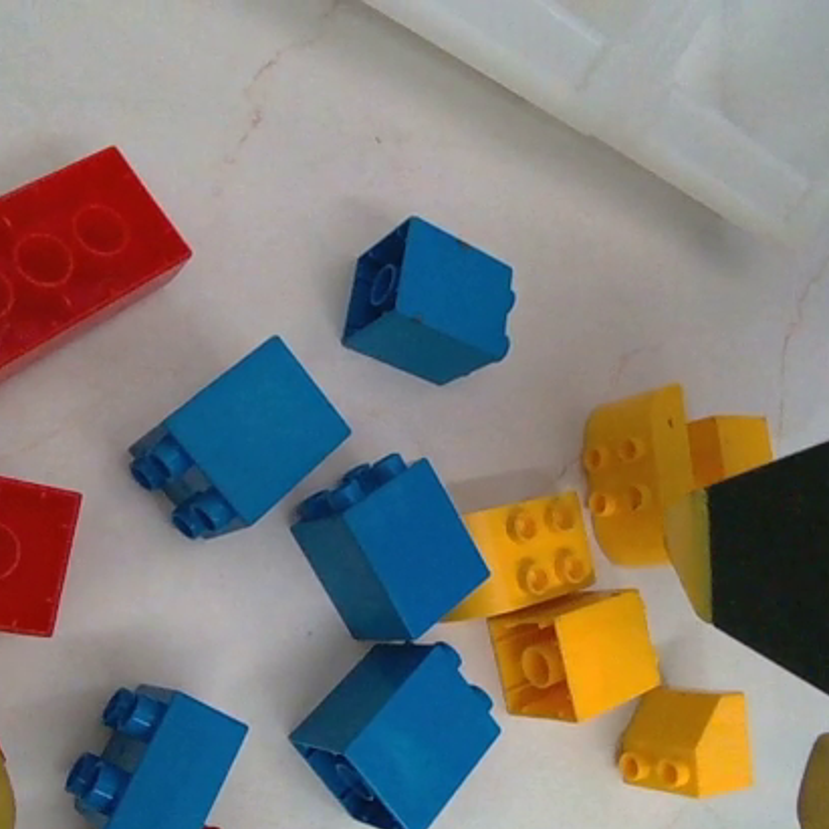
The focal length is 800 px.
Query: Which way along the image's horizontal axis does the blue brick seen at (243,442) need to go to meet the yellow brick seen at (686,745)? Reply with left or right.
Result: right
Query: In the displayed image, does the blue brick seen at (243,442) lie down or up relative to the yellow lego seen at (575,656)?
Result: up
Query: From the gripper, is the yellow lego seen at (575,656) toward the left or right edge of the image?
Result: right
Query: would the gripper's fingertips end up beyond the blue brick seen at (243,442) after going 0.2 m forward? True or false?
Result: True
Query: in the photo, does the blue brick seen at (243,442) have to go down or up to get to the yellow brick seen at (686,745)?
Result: down
